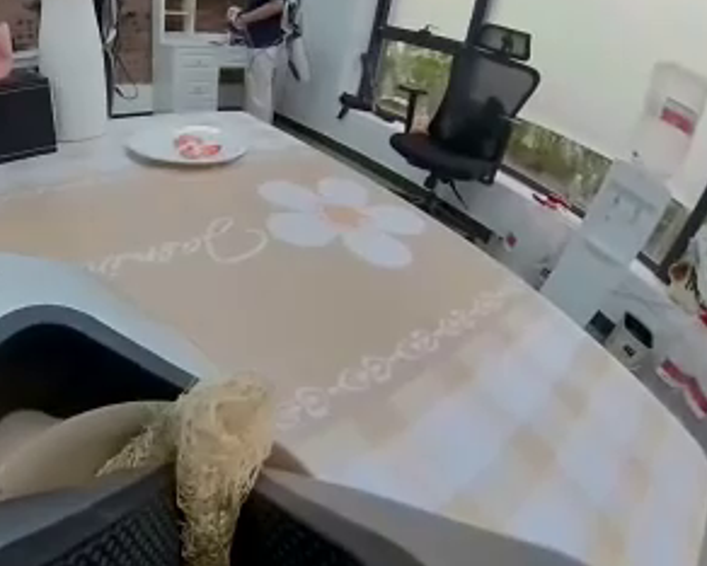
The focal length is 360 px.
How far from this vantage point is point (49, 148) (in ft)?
1.060

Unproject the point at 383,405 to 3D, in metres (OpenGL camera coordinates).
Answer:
(0.019, -0.068, -0.208)

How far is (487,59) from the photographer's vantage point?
1.940m

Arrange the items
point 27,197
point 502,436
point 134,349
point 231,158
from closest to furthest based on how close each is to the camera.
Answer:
point 134,349 → point 502,436 → point 27,197 → point 231,158

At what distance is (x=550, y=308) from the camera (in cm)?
35.6

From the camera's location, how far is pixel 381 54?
2990mm

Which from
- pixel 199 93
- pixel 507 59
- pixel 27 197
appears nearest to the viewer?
pixel 27 197

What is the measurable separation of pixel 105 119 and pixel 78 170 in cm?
14.3

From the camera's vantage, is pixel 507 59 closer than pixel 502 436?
No

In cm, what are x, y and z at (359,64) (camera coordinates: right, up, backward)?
(15.1, 186.8, -300.5)

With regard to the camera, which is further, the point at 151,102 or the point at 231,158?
the point at 151,102

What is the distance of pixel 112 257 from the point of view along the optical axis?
226mm

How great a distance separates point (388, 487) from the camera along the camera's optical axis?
170mm

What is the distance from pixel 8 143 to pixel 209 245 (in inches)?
11.80

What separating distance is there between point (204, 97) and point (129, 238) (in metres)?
2.999

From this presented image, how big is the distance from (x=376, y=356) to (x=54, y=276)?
188mm

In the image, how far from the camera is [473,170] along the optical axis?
1.919 metres

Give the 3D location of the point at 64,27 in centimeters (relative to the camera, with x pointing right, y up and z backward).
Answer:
(-31.7, 32.5, -29.5)

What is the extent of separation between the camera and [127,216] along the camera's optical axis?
27.2 cm

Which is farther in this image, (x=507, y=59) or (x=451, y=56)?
(x=451, y=56)

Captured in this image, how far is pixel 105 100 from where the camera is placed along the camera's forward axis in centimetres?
39.2

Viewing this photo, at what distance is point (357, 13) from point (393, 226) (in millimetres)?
3124

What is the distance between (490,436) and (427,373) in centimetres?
5.3
